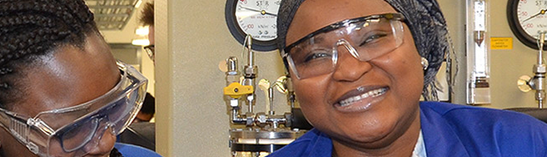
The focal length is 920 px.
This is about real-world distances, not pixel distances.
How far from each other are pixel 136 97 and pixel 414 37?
47cm

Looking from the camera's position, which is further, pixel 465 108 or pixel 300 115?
pixel 300 115

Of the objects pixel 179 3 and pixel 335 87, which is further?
pixel 179 3

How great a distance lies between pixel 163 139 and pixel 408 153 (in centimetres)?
150

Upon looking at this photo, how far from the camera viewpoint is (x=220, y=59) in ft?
9.39

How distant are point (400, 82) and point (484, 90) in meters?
1.40

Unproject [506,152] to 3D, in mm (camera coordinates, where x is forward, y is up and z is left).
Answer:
(1525, -123, -388)

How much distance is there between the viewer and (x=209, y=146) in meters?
2.87

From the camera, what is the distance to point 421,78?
1533 mm

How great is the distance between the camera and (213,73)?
9.39 feet

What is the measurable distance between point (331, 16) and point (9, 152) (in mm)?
550

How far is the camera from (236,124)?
2.80 meters

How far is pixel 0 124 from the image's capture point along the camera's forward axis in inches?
54.8

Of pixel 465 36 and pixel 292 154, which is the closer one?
pixel 292 154

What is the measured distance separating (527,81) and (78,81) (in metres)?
1.90

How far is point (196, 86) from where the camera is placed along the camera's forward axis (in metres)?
2.86

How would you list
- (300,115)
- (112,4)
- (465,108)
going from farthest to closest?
1. (112,4)
2. (300,115)
3. (465,108)

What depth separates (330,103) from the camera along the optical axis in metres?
1.49

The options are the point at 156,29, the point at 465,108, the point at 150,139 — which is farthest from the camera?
the point at 150,139

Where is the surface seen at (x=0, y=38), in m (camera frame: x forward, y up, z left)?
(1.36, 0.06, 0.40)

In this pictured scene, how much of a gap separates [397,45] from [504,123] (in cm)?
24

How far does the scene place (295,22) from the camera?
1523 millimetres

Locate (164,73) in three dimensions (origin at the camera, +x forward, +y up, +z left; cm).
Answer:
(302, 2, 36)
